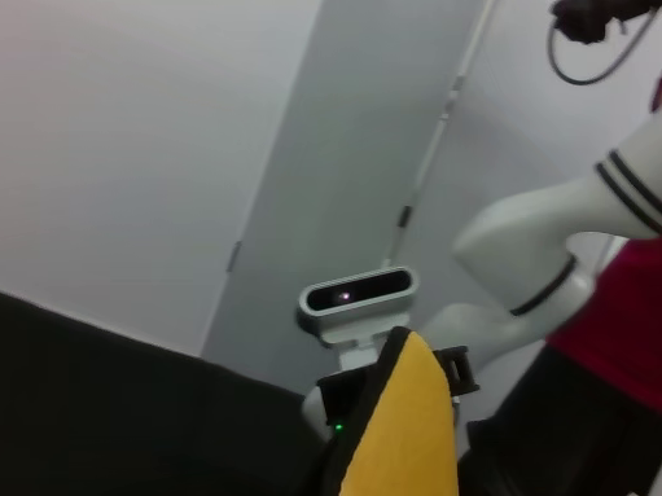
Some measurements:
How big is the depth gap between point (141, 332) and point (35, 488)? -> 334 mm.
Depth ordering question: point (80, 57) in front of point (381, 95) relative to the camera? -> Yes.
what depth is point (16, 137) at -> 909 mm.
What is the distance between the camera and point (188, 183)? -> 937 mm.
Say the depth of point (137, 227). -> 943 mm.
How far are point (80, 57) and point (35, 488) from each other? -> 488 mm.
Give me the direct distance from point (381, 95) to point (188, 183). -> 539 mm.
